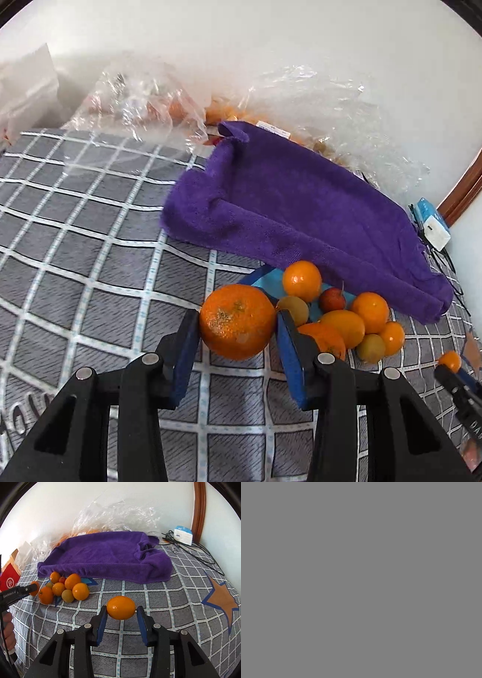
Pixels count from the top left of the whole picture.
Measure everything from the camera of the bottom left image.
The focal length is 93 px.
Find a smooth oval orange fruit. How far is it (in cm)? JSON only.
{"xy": [121, 608], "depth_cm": 10.3}
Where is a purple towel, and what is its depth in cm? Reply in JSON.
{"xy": [105, 554], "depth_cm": 25.9}
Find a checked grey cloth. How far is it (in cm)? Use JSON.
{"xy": [134, 642], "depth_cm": 11.4}
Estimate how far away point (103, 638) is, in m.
0.119
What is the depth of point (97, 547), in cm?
29.6
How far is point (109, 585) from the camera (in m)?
0.190
